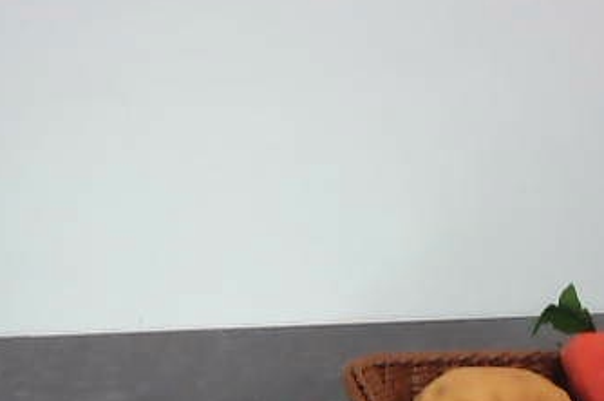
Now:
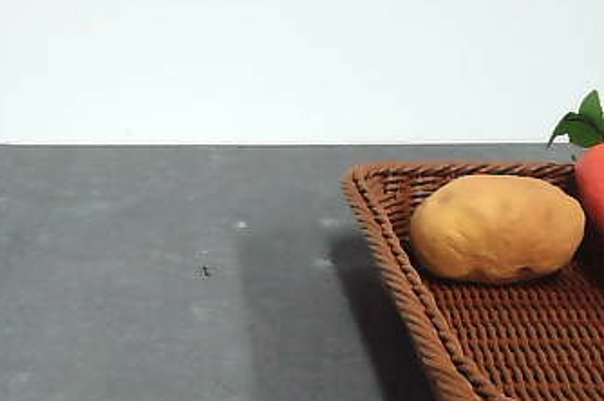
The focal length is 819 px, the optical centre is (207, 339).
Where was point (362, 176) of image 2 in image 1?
[360, 370]
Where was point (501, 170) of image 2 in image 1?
[491, 360]
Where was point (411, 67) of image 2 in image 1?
[402, 253]
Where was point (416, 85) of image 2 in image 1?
[409, 269]
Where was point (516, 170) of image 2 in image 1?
[505, 359]
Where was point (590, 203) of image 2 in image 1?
[577, 391]
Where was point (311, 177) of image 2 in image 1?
[315, 360]
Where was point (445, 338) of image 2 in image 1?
out of view
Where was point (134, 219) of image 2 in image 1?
out of view
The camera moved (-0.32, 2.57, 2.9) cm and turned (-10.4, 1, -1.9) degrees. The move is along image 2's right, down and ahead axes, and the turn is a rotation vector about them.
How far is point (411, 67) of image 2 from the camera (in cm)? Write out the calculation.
Same point in image 1: (402, 253)
Lens distortion: small
With the camera's turn undone = (402, 253) rotated by (10.4, -1, 1.9) degrees = (399, 105)
Shift in y = 105 - 67 = 38 px
Pixels from centre = 105 - 339 = -234 px
Depth = (focal length * move down - pixels from centre * move ahead) / shift = (819 * 2.57 - (-234) * 2.9) / 38 = (2104.83 - (-678.6)) / 38 = 2783.43 / 38 = 73.2 cm
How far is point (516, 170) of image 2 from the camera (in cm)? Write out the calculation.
Same point in image 1: (505, 359)
Lens distortion: small
With the camera's turn undone = (505, 359) rotated by (10.4, -1, 1.9) degrees = (494, 219)
Shift in y = 219 - 170 = 49 px
Pixels from centre = 219 - 339 = -120 px
Depth = (focal length * move down - pixels from centre * move ahead) / shift = (819 * 2.57 - (-120) * 2.9) / 49 = (2104.83 - (-348)) / 49 = 2452.83 / 49 = 50.1 cm
